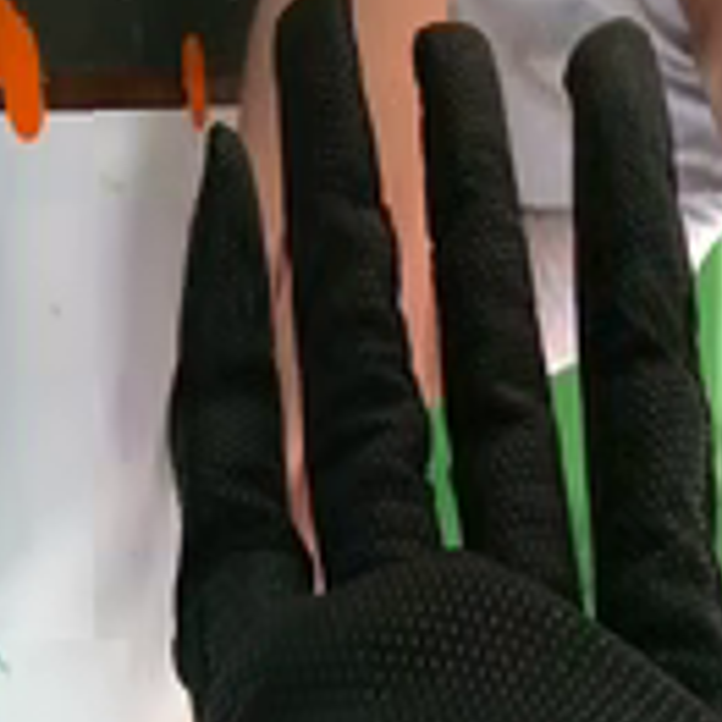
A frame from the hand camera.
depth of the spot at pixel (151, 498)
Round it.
23 centimeters

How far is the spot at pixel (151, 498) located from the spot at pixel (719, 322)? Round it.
137 centimeters

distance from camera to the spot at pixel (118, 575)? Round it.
21 centimeters

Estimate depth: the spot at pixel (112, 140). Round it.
21 centimeters

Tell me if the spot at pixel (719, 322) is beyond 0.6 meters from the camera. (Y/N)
Y

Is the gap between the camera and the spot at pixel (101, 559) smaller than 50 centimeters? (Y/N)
Y

